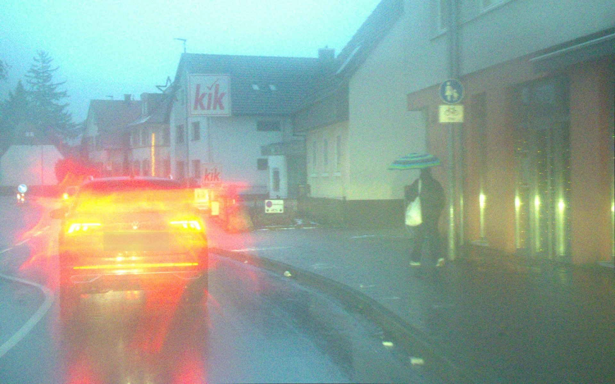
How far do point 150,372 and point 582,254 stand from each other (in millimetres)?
7081

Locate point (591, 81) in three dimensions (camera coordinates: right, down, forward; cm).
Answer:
(414, -153, 1590)

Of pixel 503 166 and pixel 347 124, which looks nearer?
pixel 503 166

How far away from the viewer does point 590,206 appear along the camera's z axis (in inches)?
629

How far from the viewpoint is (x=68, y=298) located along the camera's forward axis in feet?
40.7

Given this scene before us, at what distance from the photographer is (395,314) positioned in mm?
11170

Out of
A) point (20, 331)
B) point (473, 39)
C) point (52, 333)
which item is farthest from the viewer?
point (473, 39)

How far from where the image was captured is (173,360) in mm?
12529

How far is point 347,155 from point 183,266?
80.4ft

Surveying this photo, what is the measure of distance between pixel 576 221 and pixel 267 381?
393 inches

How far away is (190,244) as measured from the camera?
41.4ft

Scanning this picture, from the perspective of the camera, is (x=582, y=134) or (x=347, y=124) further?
(x=347, y=124)

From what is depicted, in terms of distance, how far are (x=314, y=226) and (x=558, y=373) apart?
86.2 feet

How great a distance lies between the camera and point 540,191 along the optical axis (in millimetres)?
18381

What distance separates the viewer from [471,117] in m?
18.2

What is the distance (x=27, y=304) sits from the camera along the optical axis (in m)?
12.2

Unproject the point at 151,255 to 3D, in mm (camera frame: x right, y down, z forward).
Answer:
(-1760, 765, 12557)

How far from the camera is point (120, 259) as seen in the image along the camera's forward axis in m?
12.4

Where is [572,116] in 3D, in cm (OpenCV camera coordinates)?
(418, -111, 1719)

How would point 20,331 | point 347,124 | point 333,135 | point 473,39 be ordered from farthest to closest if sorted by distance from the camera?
point 333,135, point 347,124, point 473,39, point 20,331

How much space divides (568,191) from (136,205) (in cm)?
768

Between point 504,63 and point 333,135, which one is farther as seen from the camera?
point 333,135

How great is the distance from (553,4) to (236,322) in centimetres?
785
